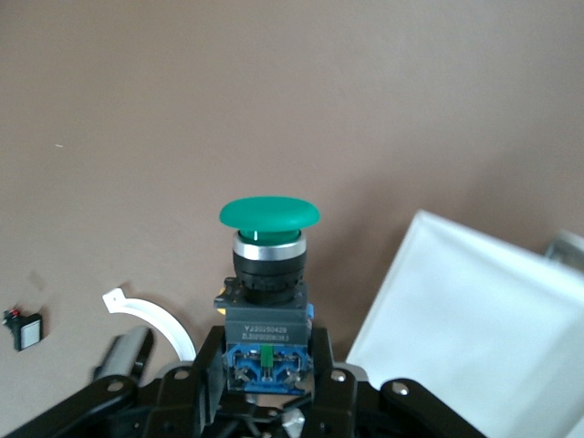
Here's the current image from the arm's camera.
Along the camera's viewing axis, the drawer is 0.26 m out.
Based on the photo, the length of the green cap is estimated at 0.04 m.
The green cap lies at roughly 0.13 m from the camera.
